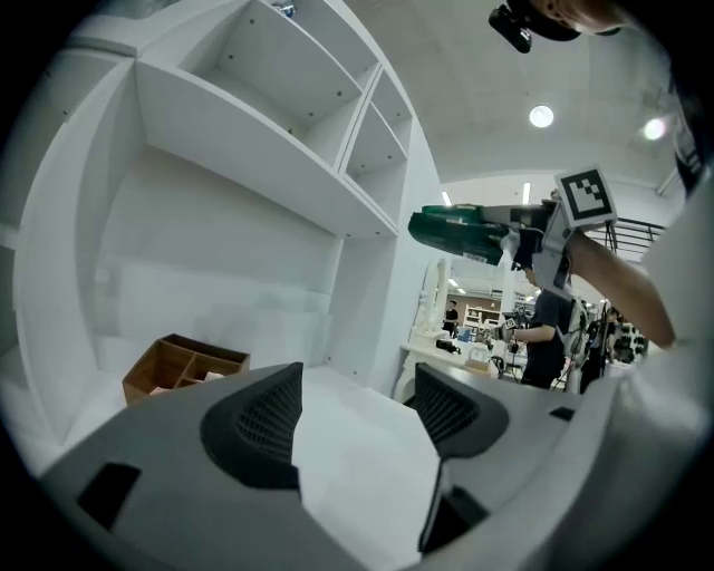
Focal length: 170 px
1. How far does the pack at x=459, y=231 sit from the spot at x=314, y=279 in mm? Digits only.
490
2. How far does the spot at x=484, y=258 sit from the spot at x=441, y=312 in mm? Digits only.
1880
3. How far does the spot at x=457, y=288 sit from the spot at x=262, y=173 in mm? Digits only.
5872
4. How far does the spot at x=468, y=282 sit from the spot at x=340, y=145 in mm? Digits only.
5359
